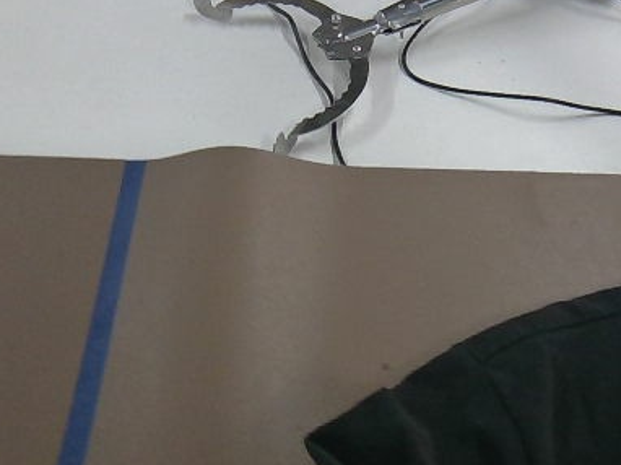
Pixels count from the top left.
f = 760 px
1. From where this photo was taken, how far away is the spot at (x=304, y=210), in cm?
Approximately 36.9 cm
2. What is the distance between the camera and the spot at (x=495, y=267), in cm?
Approximately 35.1 cm
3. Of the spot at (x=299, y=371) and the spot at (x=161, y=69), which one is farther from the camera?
The spot at (x=161, y=69)
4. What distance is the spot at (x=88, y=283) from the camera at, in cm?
Approximately 34.1 cm
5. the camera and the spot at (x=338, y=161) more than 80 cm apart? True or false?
False
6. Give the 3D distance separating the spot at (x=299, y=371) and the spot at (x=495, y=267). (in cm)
Approximately 10.7 cm
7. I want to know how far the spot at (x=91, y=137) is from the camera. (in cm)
Approximately 54.0 cm
